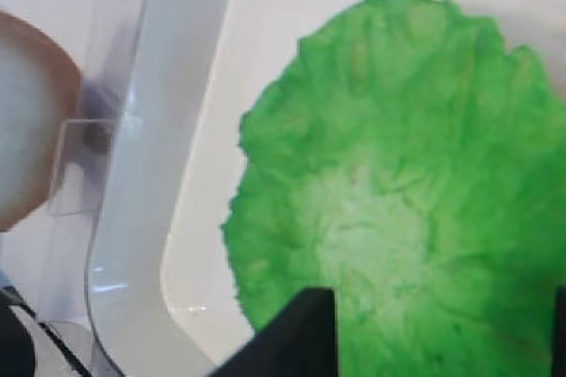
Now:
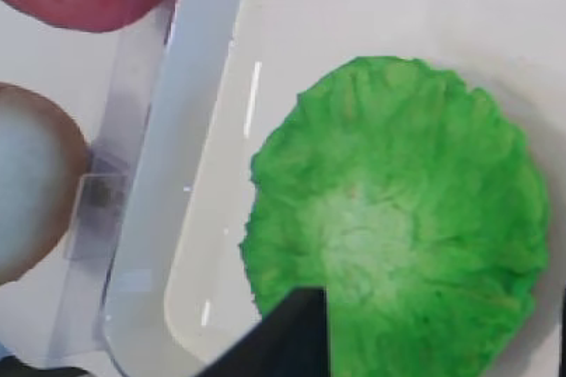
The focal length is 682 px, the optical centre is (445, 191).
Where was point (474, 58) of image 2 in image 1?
[533, 0]
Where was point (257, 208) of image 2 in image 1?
[246, 180]
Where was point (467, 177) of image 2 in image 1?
[503, 174]
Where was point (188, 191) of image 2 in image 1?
[186, 146]
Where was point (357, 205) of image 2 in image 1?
[361, 194]
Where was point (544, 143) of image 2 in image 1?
out of view
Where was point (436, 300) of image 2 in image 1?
[453, 335]
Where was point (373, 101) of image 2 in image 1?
[388, 55]
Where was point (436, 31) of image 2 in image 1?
out of view
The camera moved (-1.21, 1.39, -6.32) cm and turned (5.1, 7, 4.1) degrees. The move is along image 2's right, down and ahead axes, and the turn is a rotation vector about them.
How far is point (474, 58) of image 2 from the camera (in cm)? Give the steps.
Same point in image 1: (533, 0)
Lens distortion: small
Without the rotation = (533, 0) rotated by (-5.1, -7, -4.1) degrees = (437, 62)
Parallax in x = 437 − 474 = -37 px
Pixels from centre = 437 − 445 = -8 px
Depth = (focal length × move right − pixels from centre × move ahead) ÷ parallax = (682 × (-1.21) − (-8) × (-6.32)) ÷ (-37) = (-825.22 − 50.56) ÷ (-37) = -875.78 ÷ (-37) = 23.7 cm
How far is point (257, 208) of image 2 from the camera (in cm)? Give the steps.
Same point in image 1: (246, 180)
Lens distortion: small
Without the rotation = (246, 180) rotated by (-5.1, -7, -4.1) degrees = (153, 260)
Parallax in x = 153 − 257 = -104 px
Pixels from centre = 153 − 445 = -292 px
Depth = (focal length × move right − pixels from centre × move ahead) ÷ parallax = (682 × (-1.21) − (-292) × (-6.32)) ÷ (-104) = (-825.22 − 1845.44) ÷ (-104) = -2670.66 ÷ (-104) = 25.7 cm
